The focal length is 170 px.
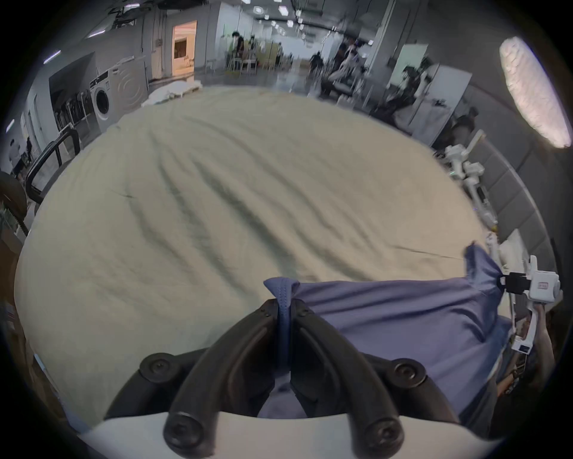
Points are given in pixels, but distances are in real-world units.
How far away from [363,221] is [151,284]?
11.15 inches

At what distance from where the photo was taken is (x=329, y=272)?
0.180m

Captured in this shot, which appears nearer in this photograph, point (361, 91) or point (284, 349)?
point (284, 349)

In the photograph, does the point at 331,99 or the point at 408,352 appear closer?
the point at 408,352

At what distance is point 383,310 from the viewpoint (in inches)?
6.15

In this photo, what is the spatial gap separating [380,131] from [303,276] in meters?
0.712

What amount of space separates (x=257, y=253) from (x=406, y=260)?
0.216m

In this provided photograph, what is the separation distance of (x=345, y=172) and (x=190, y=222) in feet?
0.887

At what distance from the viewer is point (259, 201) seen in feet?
0.707

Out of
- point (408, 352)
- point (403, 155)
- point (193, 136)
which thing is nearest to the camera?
point (408, 352)

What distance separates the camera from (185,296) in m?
0.139

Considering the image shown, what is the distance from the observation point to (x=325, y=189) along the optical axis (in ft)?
0.838

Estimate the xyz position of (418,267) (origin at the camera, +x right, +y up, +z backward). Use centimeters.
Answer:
(20.9, -5.8, -21.1)

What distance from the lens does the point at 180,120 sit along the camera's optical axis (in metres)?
0.325

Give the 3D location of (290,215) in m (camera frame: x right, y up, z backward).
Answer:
(0.005, 0.018, -0.212)

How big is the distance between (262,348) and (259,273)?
0.327 feet

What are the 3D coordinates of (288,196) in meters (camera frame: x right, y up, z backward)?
(0.002, 0.046, -0.230)

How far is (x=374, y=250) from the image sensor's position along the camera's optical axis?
21.0cm

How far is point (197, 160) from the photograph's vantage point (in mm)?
242

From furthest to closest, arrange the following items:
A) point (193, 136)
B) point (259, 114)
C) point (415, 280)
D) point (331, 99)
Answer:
point (331, 99) > point (259, 114) > point (193, 136) > point (415, 280)

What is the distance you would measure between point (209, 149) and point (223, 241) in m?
0.192

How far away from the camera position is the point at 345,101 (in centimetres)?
241.5

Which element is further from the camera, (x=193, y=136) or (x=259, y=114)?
(x=259, y=114)
